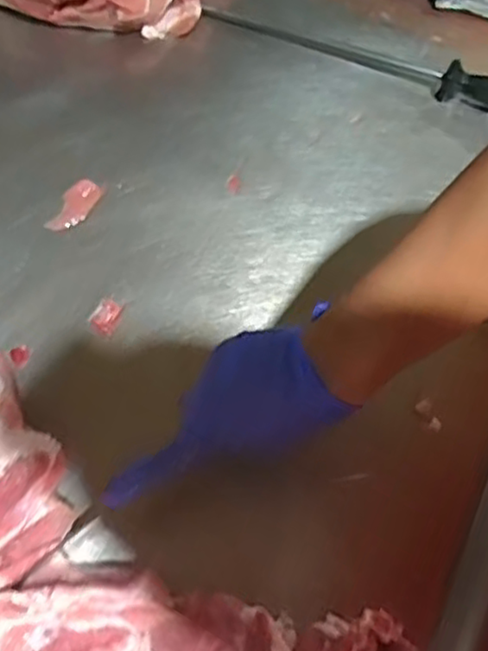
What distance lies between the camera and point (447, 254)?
1.215 ft

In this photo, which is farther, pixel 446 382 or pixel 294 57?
pixel 294 57

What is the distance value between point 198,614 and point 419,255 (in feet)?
0.90

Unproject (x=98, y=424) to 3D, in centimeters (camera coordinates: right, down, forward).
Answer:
(-12.3, 8.2, 57.5)

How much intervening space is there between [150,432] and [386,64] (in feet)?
1.51

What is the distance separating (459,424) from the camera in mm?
601

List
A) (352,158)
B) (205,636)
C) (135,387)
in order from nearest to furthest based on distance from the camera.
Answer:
(205,636)
(135,387)
(352,158)

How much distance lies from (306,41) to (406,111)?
0.14 metres

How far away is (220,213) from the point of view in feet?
2.17

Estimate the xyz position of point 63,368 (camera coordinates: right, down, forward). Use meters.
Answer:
(-0.156, 0.037, 0.583)

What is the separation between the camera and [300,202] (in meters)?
0.66

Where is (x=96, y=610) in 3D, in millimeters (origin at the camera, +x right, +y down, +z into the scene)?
(-97, 184, 455)

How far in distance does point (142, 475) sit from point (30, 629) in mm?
127

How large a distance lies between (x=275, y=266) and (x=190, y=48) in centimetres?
29.4

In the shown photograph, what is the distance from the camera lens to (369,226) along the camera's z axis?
0.65m

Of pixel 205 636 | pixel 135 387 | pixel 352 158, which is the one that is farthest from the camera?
pixel 352 158

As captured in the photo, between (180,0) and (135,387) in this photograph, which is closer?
(135,387)

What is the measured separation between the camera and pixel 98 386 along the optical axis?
23.01 inches

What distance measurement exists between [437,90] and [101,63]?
37.5cm

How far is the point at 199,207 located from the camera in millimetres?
670

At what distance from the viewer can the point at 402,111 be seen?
708mm

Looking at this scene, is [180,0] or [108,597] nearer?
[108,597]

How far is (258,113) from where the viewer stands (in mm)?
704
